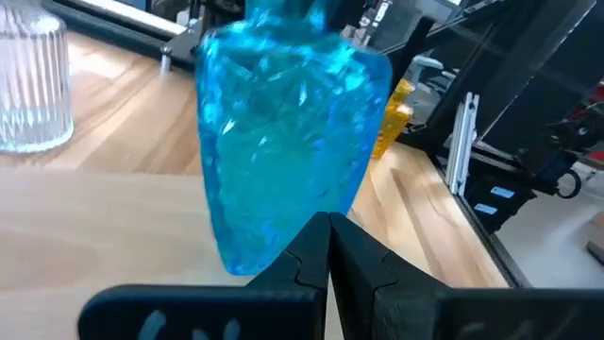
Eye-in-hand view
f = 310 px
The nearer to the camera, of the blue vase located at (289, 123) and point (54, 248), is the blue vase located at (289, 123).
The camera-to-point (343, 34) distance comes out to 11.4 cm.
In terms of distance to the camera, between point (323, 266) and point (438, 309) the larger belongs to point (323, 266).
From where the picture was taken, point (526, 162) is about 56.9 cm away.
